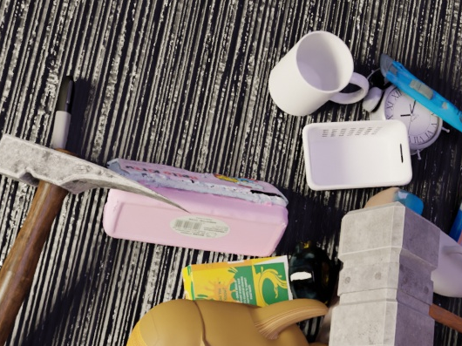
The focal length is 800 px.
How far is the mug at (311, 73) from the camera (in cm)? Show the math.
Edges: (268, 80), (367, 81)
Actual size: about 12.0 cm
Size in pixels = sqrt((367 - 268)^2 + (81 - 80)^2) = 99 px
Depth = focal length * actual size / size in pixels = 800 * 12.0 / 99 = 97.0 cm
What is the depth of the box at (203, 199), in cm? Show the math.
Edges: (107, 196), (287, 223)
Actual size: about 20.5 cm
Size in pixels = sqrt((287 - 107)^2 + (223 - 196)^2) = 182 px
Depth = focal length * actual size / size in pixels = 800 * 20.5 / 182 = 90.1 cm
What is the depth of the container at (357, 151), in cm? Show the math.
Edges: (303, 156), (410, 149)
Actual size: about 13.1 cm
Size in pixels = sqrt((410 - 303)^2 + (156 - 149)^2) = 107 px
Depth = focal length * actual size / size in pixels = 800 * 13.1 / 107 = 97.9 cm
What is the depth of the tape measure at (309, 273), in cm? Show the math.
Edges: (310, 241), (310, 299)
Actual size: about 6.7 cm
Size in pixels = 299 - 241 = 58 px
Depth = focal length * actual size / size in pixels = 800 * 6.7 / 58 = 92.4 cm
